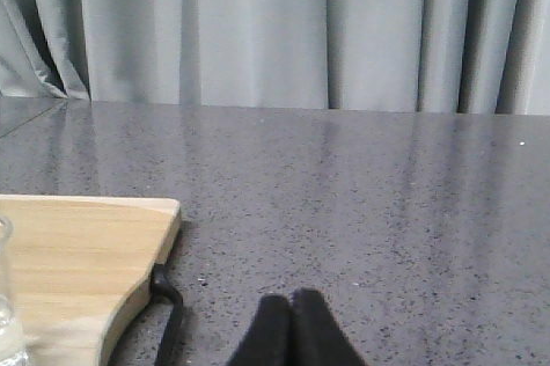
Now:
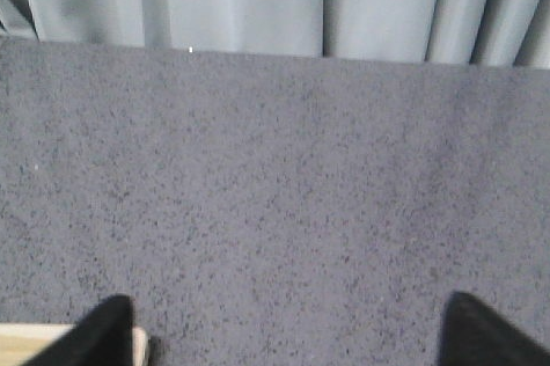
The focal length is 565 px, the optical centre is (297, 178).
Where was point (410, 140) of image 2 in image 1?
[407, 146]
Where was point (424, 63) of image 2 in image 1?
[416, 112]
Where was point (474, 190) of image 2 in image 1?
[466, 168]
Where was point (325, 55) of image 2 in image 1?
[331, 108]
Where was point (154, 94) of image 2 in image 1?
[186, 124]
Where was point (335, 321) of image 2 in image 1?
[345, 222]
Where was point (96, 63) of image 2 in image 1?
[138, 110]
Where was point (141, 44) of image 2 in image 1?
[176, 103]
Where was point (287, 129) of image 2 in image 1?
[300, 139]
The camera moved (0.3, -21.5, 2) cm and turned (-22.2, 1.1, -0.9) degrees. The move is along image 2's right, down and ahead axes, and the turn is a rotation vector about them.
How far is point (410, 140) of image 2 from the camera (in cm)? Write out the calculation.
In image 1: (407, 146)
Lens distortion: small
Corrected for the turn = (407, 146) rotated by (22.2, -1.1, 0.9) degrees = (409, -88)
Shift in y = -88 − 140 = -228 px
Pixels from centre = -88 − 178 = -266 px
Depth = (focal length × move down − pixels from centre × move ahead) ÷ shift = (565 × (-21.5) − (-266) × 2) ÷ (-228) = (-12147.5 − (-532)) ÷ (-228) = -11615.5 ÷ (-228) = 50.9 cm
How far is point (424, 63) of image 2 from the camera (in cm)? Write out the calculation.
In image 1: (416, 112)
Lens distortion: small
Corrected for the turn = (416, 112) rotated by (22.2, -1.1, 0.9) degrees = (423, -130)
Shift in y = -130 − 63 = -193 px
Pixels from centre = -130 − 178 = -308 px
Depth = (focal length × move down − pixels from centre × move ahead) ÷ shift = (565 × (-21.5) − (-308) × 2) ÷ (-193) = (-12147.5 − (-616)) ÷ (-193) = -11531.5 ÷ (-193) = 59.7 cm
